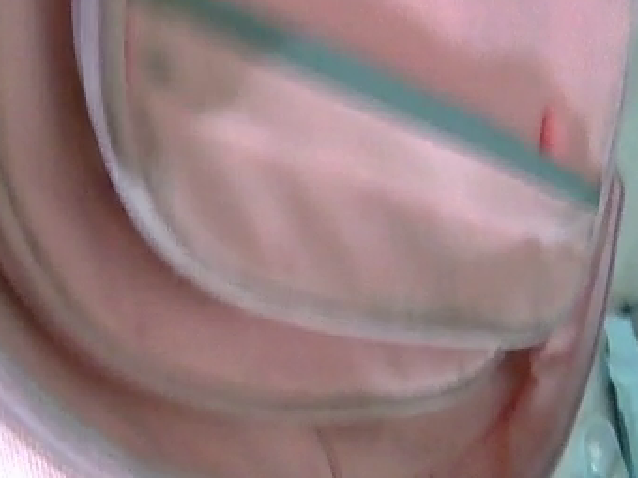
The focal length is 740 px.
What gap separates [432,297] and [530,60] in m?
0.084

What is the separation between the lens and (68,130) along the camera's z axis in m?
0.133

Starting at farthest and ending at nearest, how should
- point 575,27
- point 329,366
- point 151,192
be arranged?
point 575,27 > point 329,366 > point 151,192

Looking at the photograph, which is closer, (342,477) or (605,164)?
(342,477)

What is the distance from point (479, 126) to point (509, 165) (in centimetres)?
1.9

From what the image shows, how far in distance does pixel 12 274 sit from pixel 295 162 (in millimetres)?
65

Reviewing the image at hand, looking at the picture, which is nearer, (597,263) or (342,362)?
(342,362)

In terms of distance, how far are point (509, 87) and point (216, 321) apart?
119 millimetres

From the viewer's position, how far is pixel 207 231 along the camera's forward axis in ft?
0.473

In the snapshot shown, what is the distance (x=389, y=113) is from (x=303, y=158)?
3.0 centimetres

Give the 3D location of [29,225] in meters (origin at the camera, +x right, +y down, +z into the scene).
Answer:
(-0.052, -0.002, 0.127)

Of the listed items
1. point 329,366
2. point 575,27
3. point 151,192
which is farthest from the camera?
point 575,27

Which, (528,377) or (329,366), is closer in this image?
(329,366)

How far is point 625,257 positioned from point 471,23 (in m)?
0.405

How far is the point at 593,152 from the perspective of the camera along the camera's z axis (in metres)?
0.263

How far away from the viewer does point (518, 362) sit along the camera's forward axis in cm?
27.0

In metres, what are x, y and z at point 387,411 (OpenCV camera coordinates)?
(0.019, 0.049, 0.211)

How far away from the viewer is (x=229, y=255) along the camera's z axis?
0.148 m

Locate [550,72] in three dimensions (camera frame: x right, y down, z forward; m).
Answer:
(0.071, -0.052, 0.244)

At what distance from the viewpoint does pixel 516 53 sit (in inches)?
9.01

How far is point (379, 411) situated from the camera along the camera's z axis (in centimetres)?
20.7

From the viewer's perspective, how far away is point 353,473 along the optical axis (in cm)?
20.5

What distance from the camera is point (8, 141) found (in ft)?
0.407
